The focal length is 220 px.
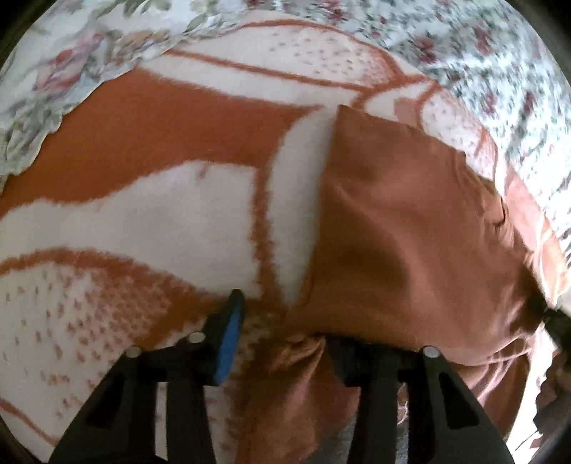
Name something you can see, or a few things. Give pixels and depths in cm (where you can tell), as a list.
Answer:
- frilled floral cloth [43, 107]
- floral sheet [500, 71]
- rust-brown garment [410, 232]
- orange-and-cream patterned blanket [143, 214]: 12.5 cm

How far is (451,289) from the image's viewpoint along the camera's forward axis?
0.495 ft

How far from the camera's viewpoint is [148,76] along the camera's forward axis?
0.162 m

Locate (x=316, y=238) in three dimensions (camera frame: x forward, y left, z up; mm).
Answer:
(150, -24, 1)

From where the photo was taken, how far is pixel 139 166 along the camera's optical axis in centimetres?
13.4

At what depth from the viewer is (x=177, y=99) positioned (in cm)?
15.9

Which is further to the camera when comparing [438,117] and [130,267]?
[438,117]

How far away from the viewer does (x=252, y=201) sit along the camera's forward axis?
0.486 feet

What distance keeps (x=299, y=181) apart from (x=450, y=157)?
0.665ft

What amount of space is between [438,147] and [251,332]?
26.7cm

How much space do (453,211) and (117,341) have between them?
0.299m

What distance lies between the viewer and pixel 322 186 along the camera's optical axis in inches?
6.15

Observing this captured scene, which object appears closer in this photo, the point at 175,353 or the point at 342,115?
the point at 175,353

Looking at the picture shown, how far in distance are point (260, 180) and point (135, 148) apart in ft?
0.352

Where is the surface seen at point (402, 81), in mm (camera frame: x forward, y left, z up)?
(211, -167, 219)

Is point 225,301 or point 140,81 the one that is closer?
point 225,301

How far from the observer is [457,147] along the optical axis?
228mm

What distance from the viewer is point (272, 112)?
0.575ft
